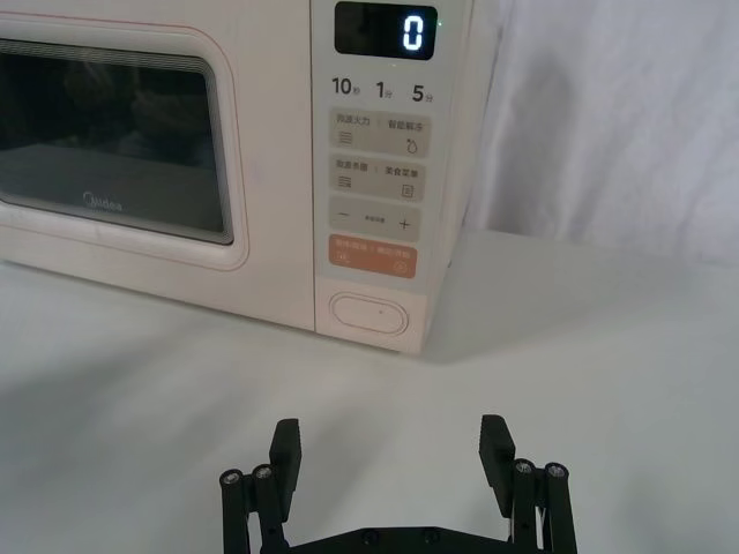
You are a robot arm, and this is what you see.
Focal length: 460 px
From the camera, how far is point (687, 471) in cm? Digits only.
27.3
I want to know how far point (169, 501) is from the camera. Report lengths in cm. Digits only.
24.0
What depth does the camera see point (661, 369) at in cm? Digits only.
34.9
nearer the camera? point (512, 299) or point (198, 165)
point (198, 165)
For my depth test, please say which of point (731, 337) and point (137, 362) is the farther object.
point (731, 337)
